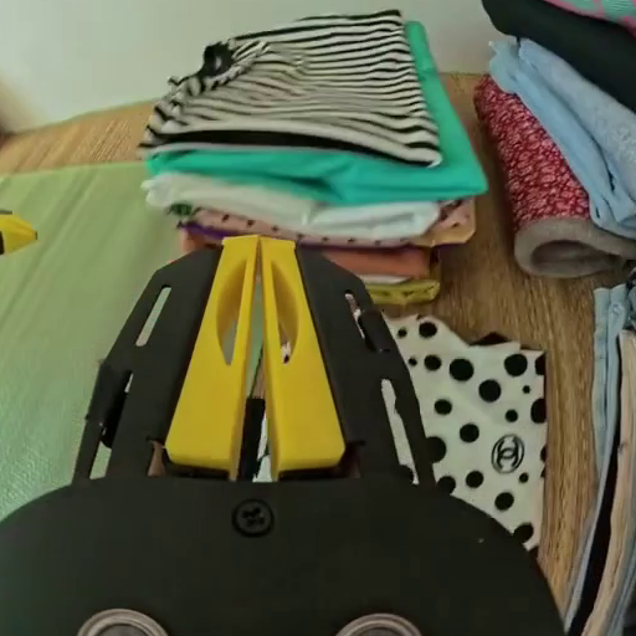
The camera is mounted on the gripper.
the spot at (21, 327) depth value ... 0.448 metres
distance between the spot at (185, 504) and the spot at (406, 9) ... 0.784 metres
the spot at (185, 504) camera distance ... 0.050 metres
